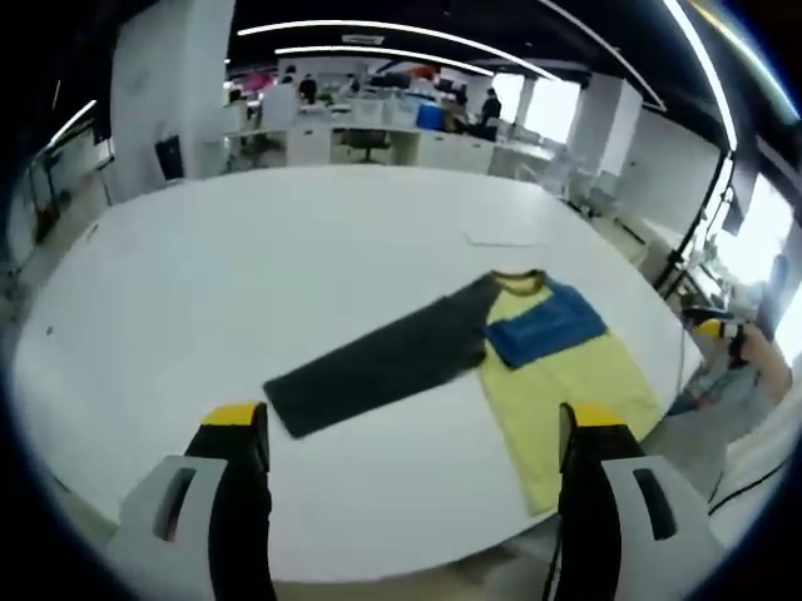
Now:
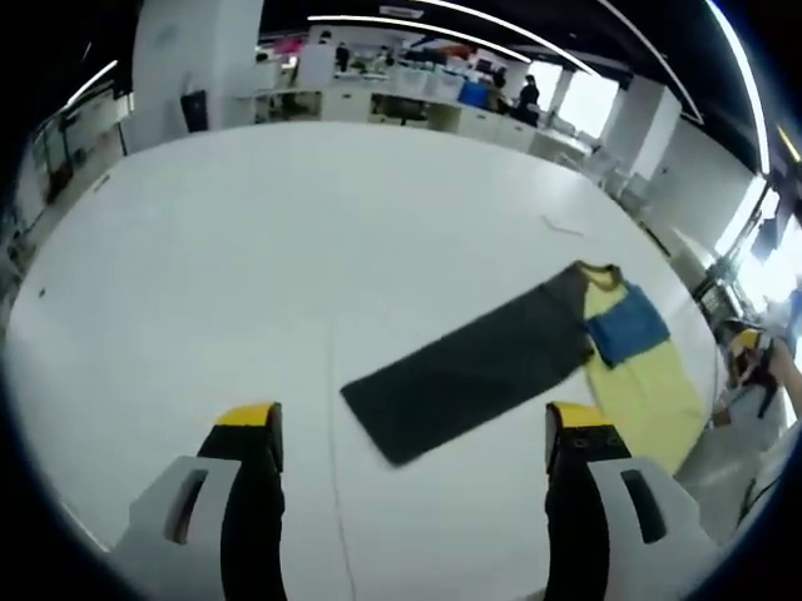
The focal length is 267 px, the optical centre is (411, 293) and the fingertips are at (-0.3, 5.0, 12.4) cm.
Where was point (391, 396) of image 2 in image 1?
[299, 389]
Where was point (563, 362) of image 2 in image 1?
[453, 364]
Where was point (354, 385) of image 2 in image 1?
[273, 381]
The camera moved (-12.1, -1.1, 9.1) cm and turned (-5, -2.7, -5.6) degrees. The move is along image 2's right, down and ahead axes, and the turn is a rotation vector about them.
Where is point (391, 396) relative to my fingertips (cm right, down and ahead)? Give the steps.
Match in image 1: (299, 389)
Lens distortion: too large to triangulate
Depth by eye ≈ 22.9 cm
Right of the camera ≈ -1.8 cm
Down from the camera ≈ 9.3 cm
From the fingertips = (right, down, depth) - fingertips = (-1.8, 9.3, 22.9) - (-0.3, 5.0, 12.4) = (-1.5, 4.3, 10.5) cm
Between the fingers? no
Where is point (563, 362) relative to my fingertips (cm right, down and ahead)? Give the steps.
Match in image 1: (453, 364)
Lens distortion: too large to triangulate
Depth by eye ≈ 28.9 cm
Right of the camera ≈ 19.2 cm
Down from the camera ≈ 8.7 cm
From the fingertips = (right, down, depth) - fingertips = (19.2, 8.7, 28.9) - (-0.3, 5.0, 12.4) = (19.5, 3.7, 16.5) cm
Between the fingers? no
